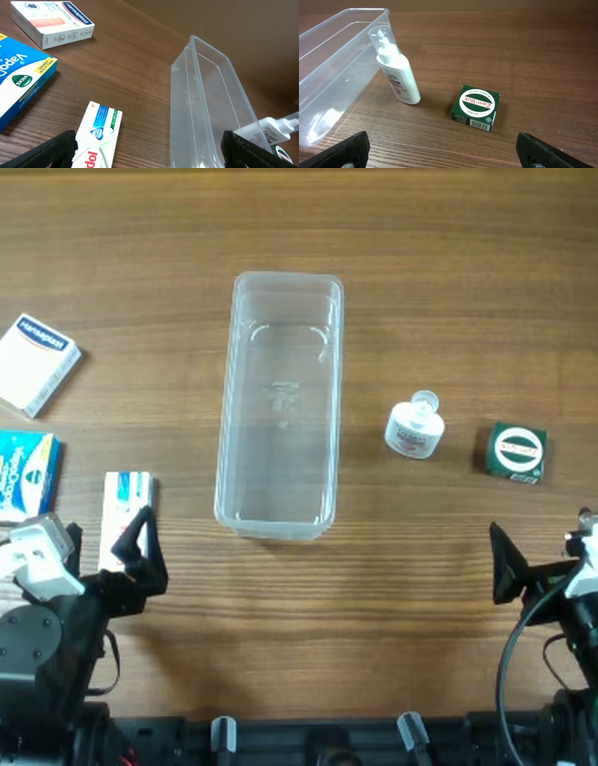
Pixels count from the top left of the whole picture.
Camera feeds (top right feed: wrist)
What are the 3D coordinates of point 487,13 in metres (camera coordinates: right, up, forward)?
(0.138, 0.247, 0.537)

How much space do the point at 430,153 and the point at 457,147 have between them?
41mm

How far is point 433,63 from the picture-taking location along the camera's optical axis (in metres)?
0.37

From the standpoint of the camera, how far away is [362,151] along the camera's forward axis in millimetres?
86

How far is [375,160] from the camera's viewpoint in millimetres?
223

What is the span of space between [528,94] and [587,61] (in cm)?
17.4

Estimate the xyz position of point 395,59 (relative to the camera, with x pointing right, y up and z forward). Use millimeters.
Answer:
(-74, 34, 216)

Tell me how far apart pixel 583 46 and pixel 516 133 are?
30.6 cm

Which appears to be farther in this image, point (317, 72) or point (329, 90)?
point (329, 90)

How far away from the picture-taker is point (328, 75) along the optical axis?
0.24m

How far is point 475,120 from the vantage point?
0.23 meters

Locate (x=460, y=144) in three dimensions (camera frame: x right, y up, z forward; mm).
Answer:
(18, -90, 230)

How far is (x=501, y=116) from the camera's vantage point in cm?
25.7

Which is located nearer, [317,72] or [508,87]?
[317,72]

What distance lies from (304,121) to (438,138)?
7.70 inches

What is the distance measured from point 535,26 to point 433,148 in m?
0.44

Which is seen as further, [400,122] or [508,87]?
[508,87]

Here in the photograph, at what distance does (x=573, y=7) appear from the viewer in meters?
0.50

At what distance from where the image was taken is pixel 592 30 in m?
0.41

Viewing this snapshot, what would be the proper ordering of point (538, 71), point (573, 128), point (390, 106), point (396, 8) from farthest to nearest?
point (396, 8) > point (538, 71) > point (390, 106) > point (573, 128)

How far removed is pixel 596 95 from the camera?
0.894 feet

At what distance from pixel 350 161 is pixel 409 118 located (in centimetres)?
19.1

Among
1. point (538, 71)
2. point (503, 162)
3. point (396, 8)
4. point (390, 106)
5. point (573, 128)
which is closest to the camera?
point (503, 162)
